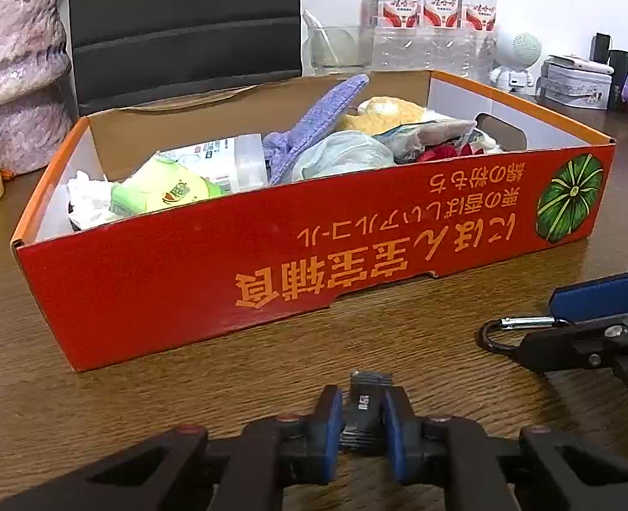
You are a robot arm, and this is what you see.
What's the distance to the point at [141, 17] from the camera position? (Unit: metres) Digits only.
0.418
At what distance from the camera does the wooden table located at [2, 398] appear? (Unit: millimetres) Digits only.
181
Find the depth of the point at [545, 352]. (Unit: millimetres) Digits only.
169
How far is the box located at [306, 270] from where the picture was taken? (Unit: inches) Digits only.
8.1
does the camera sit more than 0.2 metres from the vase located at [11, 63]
Yes.
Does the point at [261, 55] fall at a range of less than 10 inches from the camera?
No.
